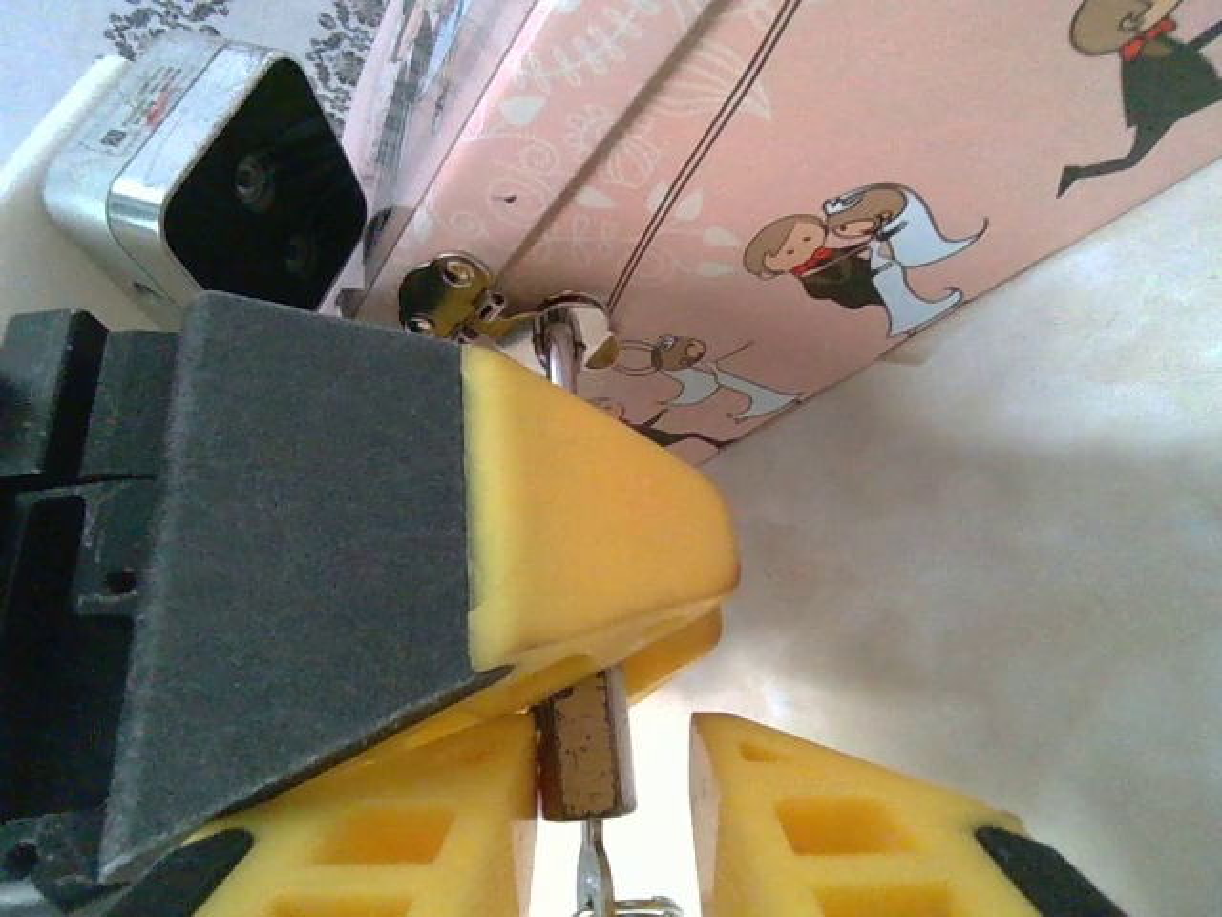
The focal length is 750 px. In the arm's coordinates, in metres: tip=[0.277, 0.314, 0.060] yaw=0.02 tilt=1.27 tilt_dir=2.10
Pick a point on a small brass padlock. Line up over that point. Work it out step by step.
Small brass padlock: pixel (583, 747)
Going straight down, the gripper lands at: (616, 750)
Offset right in the picture ~ 0.001 m
Offset up in the picture ~ 0.000 m
Picture right, in the arm's axes = (cos(yaw), sin(yaw)) = (cos(0.02), sin(0.02)) = (1.000, 0.020)
Picture up, in the arm's axes = (-sin(yaw), cos(yaw)) = (-0.020, 1.000)
Move = offset right * picture right + offset up * picture up = 0.001 * (1.000, 0.020) + 0.000 * (-0.020, 1.000) = (0.001, 0.000) m
New position = tip + move = (0.277, 0.314) + (0.001, 0.000) = (0.278, 0.314) m
Length of the move = sqrt(0.001**2 + 0.000**2) = 0.001 m
Lined up before the move (within 0.02 m)? 0.001 < 0.02, so yes
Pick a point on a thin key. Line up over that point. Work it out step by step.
Thin key: pixel (596, 868)
Going straight down, the gripper lands at: (616, 750)
Offset right in the picture ~ -0.006 m
Offset up in the picture ~ -0.013 m
Picture right, in the arm's axes = (cos(yaw), sin(yaw)) = (cos(0.02), sin(0.02)) = (1.000, 0.020)
Picture up, in the arm's axes = (-sin(yaw), cos(yaw)) = (-0.020, 1.000)
Move = offset right * picture right + offset up * picture up = -0.006 * (1.000, 0.020) + (-0.013) * (-0.020, 1.000) = (-0.006, -0.013) m
New position = tip + move = (0.277, 0.314) + (-0.006, -0.013) = (0.271, 0.301) m
Length of the move = sqrt((-0.006)**2 + (-0.013)**2) = 0.014 m
Lined up before the move (within 0.02 m)? 0.014 < 0.02, so yes
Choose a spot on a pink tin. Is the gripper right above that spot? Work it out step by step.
Pink tin: pixel (821, 172)
Going straight down, the gripper lands at: (616, 750)
Offset right in the picture ~ 0.042 m
Offset up in the picture ~ 0.067 m
Picture right, in the arm's axes = (cos(yaw), sin(yaw)) = (cos(0.02), sin(0.02)) = (1.000, 0.020)
Picture up, in the arm's axes = (-sin(yaw), cos(yaw)) = (-0.020, 1.000)
Move = offset right * picture right + offset up * picture up = 0.042 * (1.000, 0.020) + 0.067 * (-0.020, 1.000) = (0.041, 0.068) m
New position = tip + move = (0.277, 0.314) + (0.041, 0.068) = (0.318, 0.382) m
Length of the move = sqrt(0.041**2 + 0.068**2) = 0.079 m
Lined up (within 0.02 m)? 0.079 >= 0.02, so no
